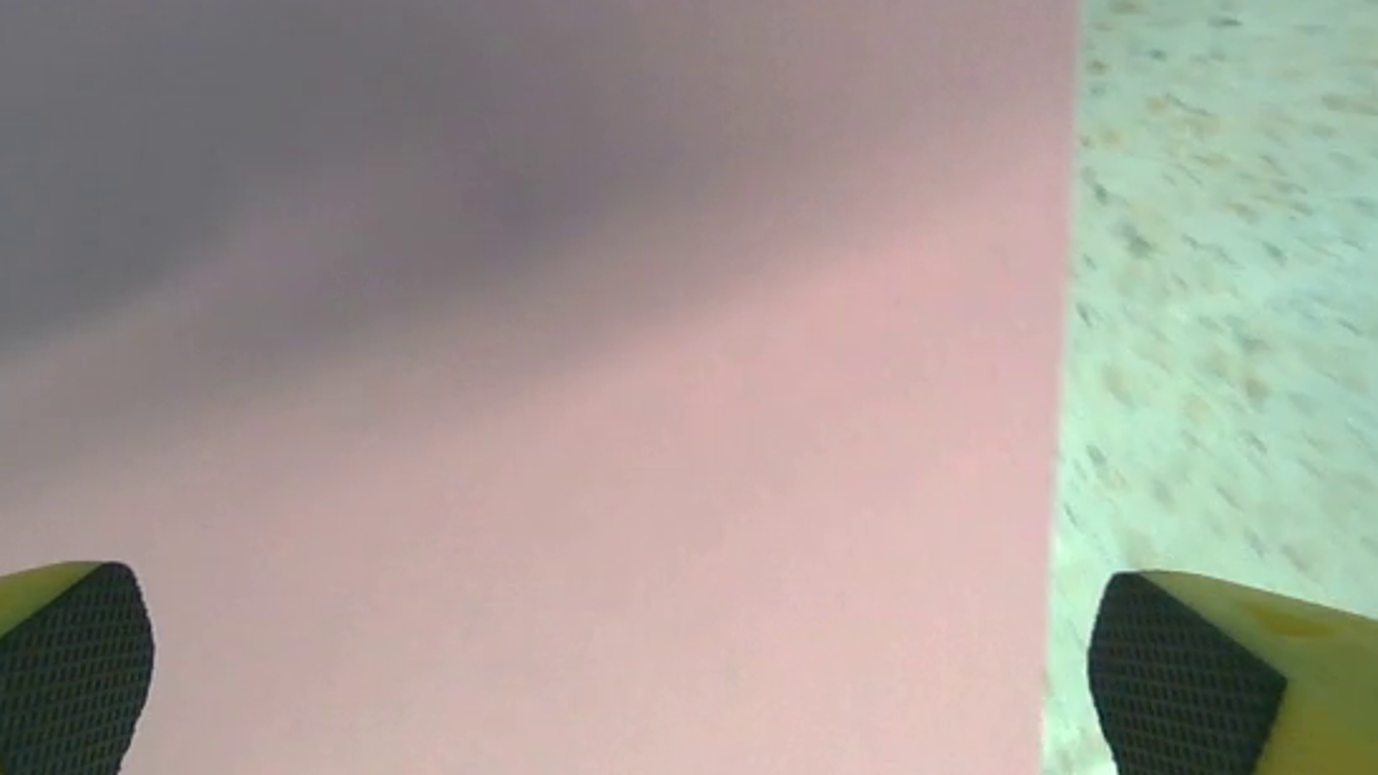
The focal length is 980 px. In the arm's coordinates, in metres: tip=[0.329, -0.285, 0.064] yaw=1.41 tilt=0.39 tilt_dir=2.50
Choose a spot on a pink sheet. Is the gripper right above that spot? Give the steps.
Pink sheet: at (443, 195)
Spot straight below the gripper: (548, 433)
Gap right in the picture ~ -0.015 m
Gap up in the picture ~ 0.037 m
Picture right, in the arm's axes = (cos(yaw), sin(yaw)) = (cos(1.41), sin(1.41)) = (0.160, 0.987)
Picture up, in the arm's axes = (-sin(yaw), cos(yaw)) = (-0.987, 0.160)
Move = gap right * picture right + gap up * picture up = -0.015 * (0.160, 0.987) + 0.037 * (-0.987, 0.160) = (-0.039, -0.009) m
New position = tip + move = (0.329, -0.285) + (-0.039, -0.009) = (0.290, -0.294) m
Length of the move = sqrt((-0.039)**2 + (-0.009)**2) = 0.040 m
Lined up (within 0.02 m)? 0.040 >= 0.02, so no
